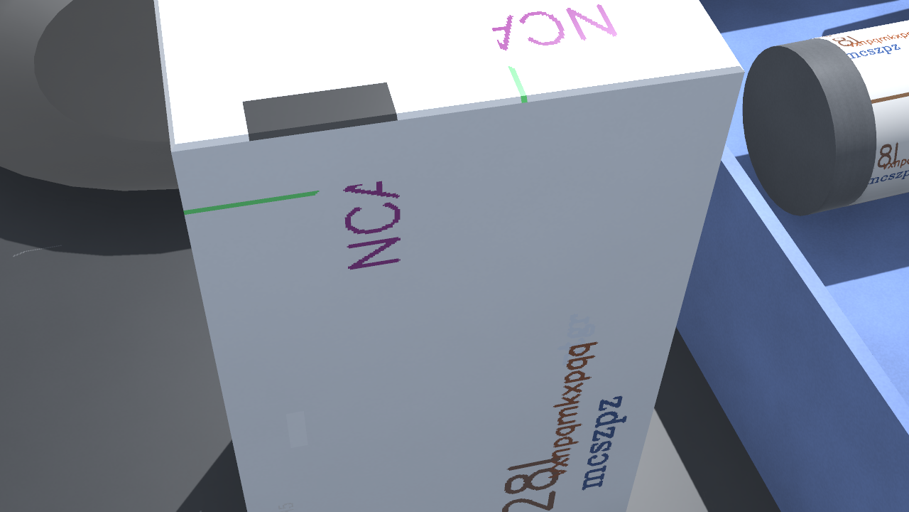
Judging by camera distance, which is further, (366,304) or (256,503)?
(256,503)

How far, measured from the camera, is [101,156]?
411 mm

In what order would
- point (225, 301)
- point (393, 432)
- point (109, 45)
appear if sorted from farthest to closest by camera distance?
point (109, 45) → point (393, 432) → point (225, 301)

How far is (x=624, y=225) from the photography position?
216mm

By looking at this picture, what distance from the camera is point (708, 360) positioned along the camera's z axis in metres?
0.361

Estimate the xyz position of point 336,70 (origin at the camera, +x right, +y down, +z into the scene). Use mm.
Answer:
(-19, -31, 190)

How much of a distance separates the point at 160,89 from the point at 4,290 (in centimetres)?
10.6

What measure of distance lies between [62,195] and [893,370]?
290mm

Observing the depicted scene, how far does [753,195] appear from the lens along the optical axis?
1.033 ft

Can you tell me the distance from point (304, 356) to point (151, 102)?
25.0 centimetres

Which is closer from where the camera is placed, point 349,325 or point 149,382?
point 349,325

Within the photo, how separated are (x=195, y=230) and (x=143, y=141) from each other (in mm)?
250

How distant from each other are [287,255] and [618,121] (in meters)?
0.061

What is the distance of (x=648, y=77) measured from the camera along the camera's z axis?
7.50 inches

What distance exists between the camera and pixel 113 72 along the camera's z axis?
45.3 cm

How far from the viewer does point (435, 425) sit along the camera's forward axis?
0.821 feet

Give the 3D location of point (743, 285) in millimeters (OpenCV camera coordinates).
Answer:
(82, 8, 327)

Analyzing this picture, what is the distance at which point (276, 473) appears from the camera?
0.817ft

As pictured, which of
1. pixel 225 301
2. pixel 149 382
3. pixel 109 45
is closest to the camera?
pixel 225 301

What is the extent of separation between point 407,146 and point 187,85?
1.45 inches

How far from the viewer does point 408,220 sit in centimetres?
20.0

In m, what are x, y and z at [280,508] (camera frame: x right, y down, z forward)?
(-0.039, 0.057, 0.260)

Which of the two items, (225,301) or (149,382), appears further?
(149,382)
